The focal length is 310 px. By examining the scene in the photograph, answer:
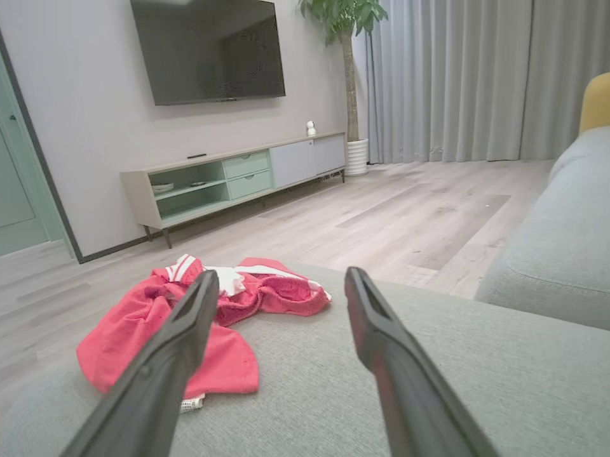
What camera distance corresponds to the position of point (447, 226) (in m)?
1.720

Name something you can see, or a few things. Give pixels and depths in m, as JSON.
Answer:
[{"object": "potted plant", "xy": [347, 26], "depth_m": 3.223}, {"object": "wall TV", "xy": [211, 50], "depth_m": 2.313}]

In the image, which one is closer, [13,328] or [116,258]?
[13,328]

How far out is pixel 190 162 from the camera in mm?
2050

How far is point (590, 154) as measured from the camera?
127.8 cm

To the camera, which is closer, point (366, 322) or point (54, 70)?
point (366, 322)

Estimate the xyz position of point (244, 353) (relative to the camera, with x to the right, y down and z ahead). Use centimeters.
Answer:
(-6.4, 13.4, 32.2)

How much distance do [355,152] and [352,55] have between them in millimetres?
974

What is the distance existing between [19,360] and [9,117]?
198.2cm

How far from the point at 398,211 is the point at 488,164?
5.571 ft

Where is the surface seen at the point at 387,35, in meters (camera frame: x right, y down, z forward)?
(0.891, -2.105, 3.649)

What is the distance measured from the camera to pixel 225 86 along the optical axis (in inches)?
95.92

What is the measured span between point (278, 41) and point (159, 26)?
1.071m

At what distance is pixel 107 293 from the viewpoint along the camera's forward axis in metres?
1.445

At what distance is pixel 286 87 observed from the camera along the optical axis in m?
3.012

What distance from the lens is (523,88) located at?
121.05 inches

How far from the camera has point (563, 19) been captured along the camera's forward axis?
108.90 inches

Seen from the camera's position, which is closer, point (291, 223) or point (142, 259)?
point (142, 259)
